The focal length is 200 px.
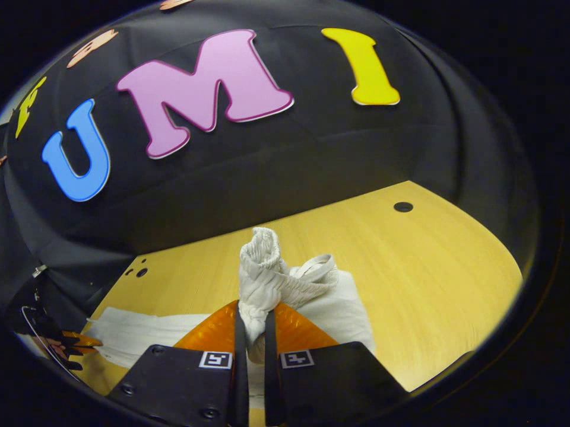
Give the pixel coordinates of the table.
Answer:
(435,267)

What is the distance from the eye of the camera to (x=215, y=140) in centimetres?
37.4

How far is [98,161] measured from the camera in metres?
0.305

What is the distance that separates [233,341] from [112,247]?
73.7 centimetres

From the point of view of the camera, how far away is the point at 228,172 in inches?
16.93

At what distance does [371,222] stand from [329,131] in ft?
0.855

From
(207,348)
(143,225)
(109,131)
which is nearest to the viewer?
(207,348)

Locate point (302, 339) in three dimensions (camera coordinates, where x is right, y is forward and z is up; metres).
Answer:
(0.013, 0.078, -0.073)

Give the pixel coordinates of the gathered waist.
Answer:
(260, 267)

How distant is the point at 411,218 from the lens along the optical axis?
14.77 inches

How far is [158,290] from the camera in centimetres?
40.4

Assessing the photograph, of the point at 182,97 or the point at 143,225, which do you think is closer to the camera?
the point at 182,97

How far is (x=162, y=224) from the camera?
480mm

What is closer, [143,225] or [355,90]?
[355,90]

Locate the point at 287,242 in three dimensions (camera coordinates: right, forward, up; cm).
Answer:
(0.8, 46.1, -8.1)

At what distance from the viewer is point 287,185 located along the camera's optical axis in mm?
484

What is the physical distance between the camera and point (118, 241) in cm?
47.4

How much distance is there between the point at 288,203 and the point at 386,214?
0.265 m

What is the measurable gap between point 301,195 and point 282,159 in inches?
5.10
